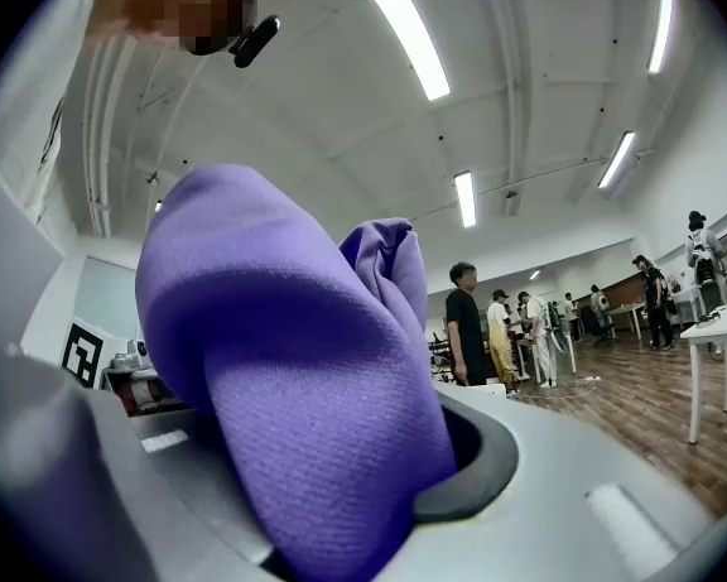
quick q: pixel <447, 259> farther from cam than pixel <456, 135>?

Yes.

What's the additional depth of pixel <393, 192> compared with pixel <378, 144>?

Depth difference is 0.90 metres.

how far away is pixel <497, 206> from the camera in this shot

3.10 metres, roughly.

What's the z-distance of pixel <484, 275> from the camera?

Roughly 3.45 metres.

